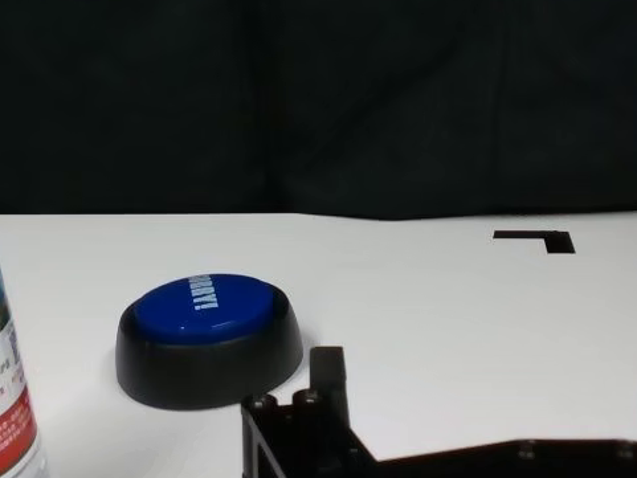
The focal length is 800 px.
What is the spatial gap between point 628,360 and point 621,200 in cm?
21.4

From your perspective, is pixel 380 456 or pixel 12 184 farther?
pixel 12 184

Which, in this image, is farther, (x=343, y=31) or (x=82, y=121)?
(x=82, y=121)

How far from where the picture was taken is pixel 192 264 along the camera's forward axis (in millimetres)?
517

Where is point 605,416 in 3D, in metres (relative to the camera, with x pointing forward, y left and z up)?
(0.323, -0.114, -0.071)

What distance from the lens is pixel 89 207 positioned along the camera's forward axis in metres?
0.634

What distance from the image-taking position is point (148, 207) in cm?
62.8

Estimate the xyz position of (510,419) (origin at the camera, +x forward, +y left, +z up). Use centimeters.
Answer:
(32.5, -7.7, -7.3)

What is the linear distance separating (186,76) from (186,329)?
29.0 centimetres

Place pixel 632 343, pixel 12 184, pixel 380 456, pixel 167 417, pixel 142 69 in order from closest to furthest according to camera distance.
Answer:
pixel 380 456
pixel 167 417
pixel 632 343
pixel 142 69
pixel 12 184

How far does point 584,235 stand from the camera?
522 millimetres

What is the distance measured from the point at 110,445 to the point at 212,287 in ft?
0.279

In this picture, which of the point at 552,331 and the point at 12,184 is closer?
the point at 552,331

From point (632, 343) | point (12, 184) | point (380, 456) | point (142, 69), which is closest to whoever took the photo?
point (380, 456)

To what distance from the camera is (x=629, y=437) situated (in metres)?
0.309

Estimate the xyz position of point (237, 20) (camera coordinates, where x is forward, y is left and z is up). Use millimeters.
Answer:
(569, 57, 155)

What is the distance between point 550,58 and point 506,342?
0.213 meters

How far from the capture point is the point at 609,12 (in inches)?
19.54

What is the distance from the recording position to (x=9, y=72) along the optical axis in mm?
588

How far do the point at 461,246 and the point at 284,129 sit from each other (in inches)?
6.40

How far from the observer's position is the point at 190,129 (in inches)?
23.59

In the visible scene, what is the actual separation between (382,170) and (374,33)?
3.68 inches

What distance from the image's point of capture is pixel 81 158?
2.016 ft
